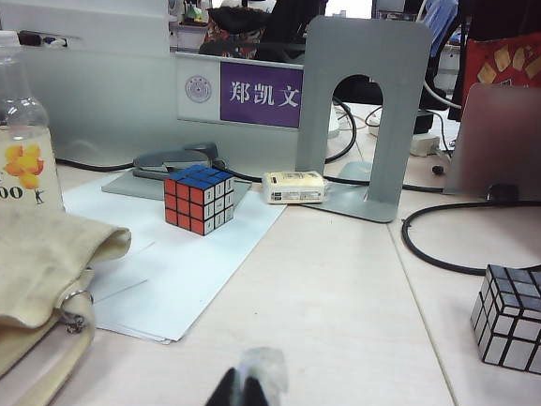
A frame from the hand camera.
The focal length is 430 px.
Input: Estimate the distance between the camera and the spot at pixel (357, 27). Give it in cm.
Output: It's about 52.0 cm away.
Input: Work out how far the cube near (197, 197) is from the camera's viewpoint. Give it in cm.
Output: 46.7 cm.
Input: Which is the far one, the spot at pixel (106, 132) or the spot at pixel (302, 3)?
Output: It's the spot at pixel (302, 3).
